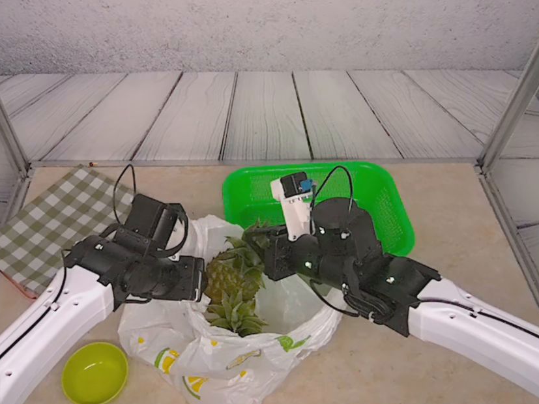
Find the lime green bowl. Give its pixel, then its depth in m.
(95, 375), 0.863 m
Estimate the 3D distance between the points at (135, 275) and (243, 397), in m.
0.347
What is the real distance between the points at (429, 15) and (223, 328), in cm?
73.6
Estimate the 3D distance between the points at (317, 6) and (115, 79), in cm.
46.0
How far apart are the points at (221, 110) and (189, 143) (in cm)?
12.8
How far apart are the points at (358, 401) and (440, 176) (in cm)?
62.2
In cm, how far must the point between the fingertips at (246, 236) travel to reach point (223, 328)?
14.3
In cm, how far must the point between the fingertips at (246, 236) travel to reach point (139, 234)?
20.2
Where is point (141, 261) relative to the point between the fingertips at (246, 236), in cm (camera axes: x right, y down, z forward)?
-13.2, 1.7, -17.6
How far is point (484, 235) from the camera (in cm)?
109.4
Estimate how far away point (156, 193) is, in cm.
117.5
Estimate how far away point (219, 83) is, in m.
1.100
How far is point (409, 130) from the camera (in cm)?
121.2
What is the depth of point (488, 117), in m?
1.177
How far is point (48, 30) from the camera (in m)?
1.003
